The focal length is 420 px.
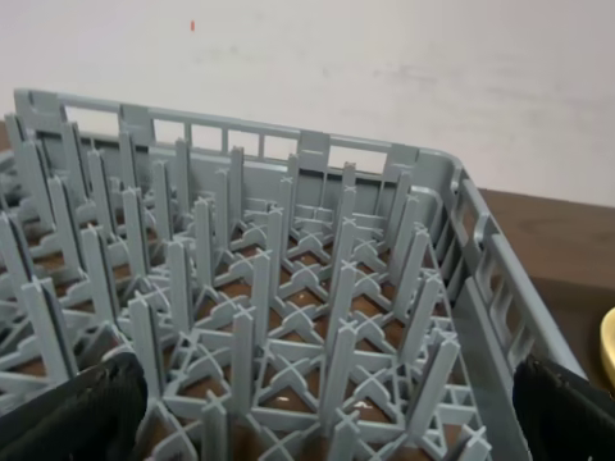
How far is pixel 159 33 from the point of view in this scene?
0.537 metres

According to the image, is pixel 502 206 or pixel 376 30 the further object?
pixel 502 206

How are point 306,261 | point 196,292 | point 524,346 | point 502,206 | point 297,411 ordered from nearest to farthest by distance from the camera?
point 524,346
point 297,411
point 196,292
point 306,261
point 502,206

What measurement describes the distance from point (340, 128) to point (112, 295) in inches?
15.50

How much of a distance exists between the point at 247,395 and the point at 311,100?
0.425 metres

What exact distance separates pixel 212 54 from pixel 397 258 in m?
0.363

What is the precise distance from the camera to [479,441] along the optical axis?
160mm

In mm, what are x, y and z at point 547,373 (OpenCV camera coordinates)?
(48, 28, 80)

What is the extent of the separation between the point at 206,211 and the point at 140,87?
35.6 centimetres

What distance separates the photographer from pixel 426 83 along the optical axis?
0.542 meters

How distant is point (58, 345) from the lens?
226 millimetres

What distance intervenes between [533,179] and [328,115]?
319 mm

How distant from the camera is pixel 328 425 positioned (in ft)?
0.806

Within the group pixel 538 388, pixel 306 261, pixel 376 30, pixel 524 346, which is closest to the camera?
pixel 538 388

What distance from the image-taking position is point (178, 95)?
57.5 centimetres

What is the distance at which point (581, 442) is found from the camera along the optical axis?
0.069 meters

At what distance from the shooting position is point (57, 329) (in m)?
0.222

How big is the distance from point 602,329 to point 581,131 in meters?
0.332

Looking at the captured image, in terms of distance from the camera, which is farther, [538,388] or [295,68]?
[295,68]

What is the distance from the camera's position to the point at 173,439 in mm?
220

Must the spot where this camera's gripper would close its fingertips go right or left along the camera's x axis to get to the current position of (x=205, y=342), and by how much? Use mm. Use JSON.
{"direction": "left", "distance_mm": 75}

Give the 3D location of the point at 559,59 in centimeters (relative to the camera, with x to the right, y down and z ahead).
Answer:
(32.2, -21.9, 51.4)

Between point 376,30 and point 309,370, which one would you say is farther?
point 376,30

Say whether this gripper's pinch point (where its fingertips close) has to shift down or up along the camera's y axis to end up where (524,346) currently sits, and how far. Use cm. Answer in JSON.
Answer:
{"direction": "down", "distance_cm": 3.1}

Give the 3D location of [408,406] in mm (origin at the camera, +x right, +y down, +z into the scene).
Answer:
(65, 113, 263)

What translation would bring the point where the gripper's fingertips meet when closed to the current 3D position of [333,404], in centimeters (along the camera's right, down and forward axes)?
(1.2, 6.5, 14.1)

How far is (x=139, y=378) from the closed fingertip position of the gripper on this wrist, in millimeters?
44
